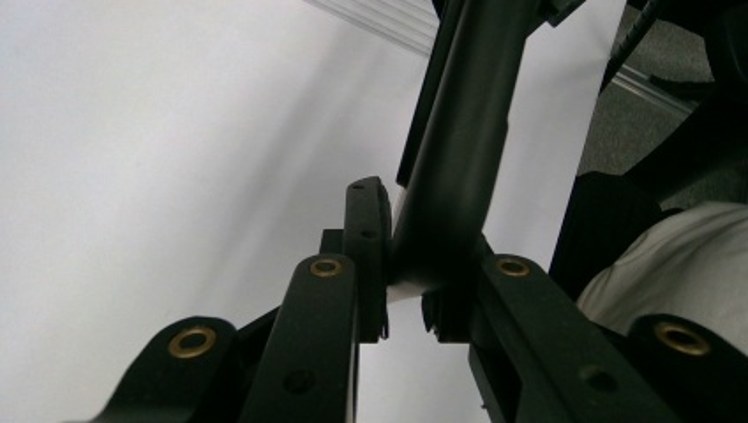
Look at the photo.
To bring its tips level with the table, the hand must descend 0.12 m.
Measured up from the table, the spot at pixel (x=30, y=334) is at 0.00 m.
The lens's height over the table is 0.23 m.
